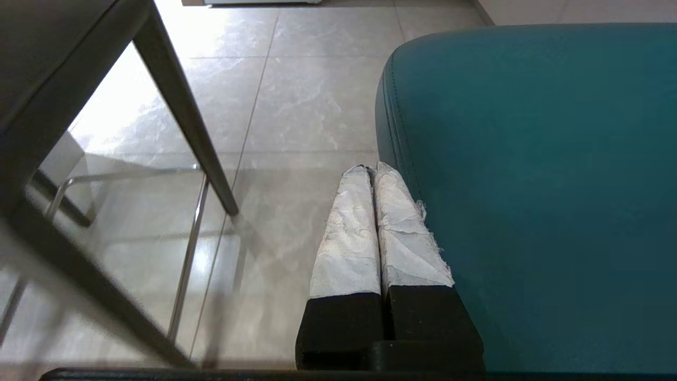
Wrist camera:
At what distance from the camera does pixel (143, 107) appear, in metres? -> Approx. 1.275 m
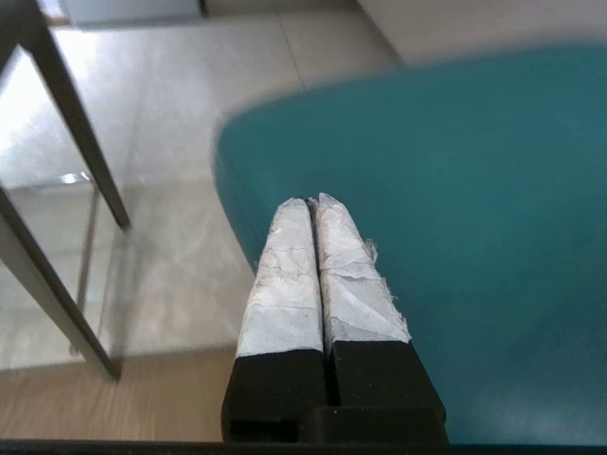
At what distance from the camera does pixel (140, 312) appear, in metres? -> Approx. 0.893 m
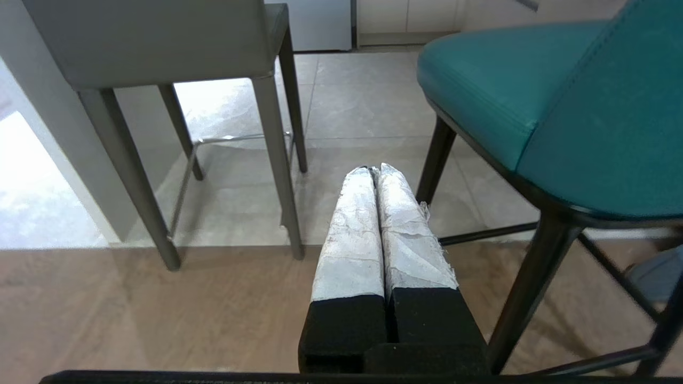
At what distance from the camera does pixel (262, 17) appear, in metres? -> Approx. 0.597 m
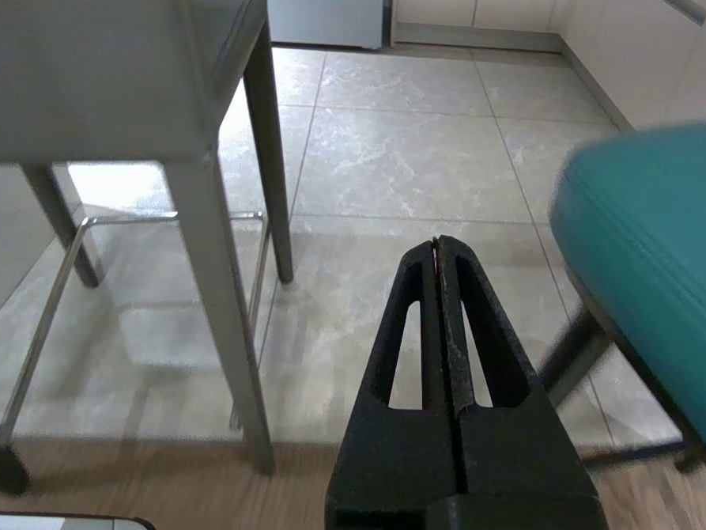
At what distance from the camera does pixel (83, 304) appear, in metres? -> Approx. 1.051 m
